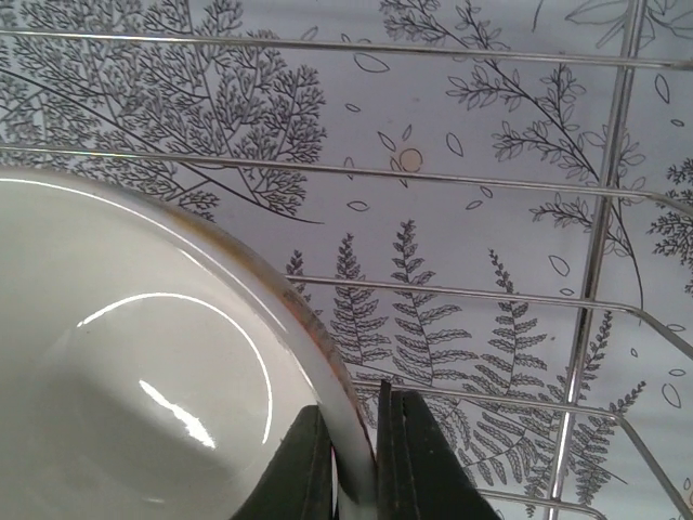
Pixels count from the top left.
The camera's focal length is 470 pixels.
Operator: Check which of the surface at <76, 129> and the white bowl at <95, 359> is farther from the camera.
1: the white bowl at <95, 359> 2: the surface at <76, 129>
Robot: 2
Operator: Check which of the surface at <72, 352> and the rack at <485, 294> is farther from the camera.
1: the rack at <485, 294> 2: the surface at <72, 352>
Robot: 1
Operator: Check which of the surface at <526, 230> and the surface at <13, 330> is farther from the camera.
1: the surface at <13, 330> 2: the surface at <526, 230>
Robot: 2
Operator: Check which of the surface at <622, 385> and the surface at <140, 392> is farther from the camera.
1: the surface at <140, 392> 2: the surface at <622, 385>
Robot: 2
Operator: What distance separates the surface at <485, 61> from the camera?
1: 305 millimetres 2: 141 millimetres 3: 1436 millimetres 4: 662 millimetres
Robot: 2
